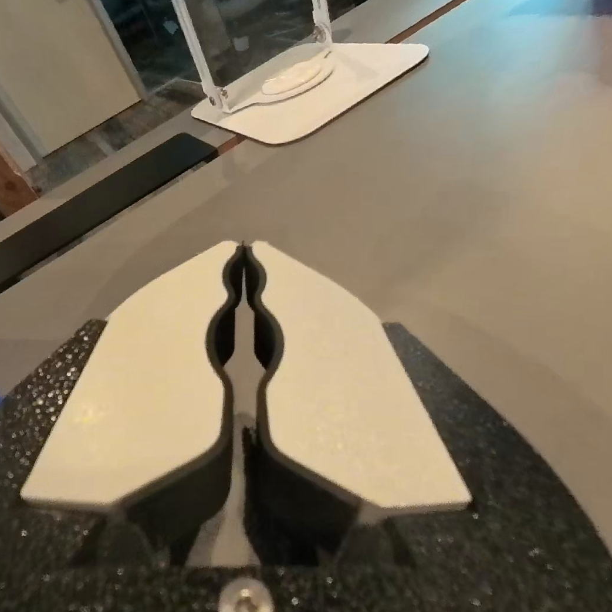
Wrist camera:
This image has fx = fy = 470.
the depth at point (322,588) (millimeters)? About 54 millimeters.
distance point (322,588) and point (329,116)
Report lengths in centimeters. About 37.7 centimeters apart.
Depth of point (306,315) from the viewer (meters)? Roughly 0.100 meters.
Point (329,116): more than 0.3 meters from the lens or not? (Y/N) Y.
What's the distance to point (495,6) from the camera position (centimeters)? Around 44.3 centimeters.
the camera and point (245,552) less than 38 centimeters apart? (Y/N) Y.
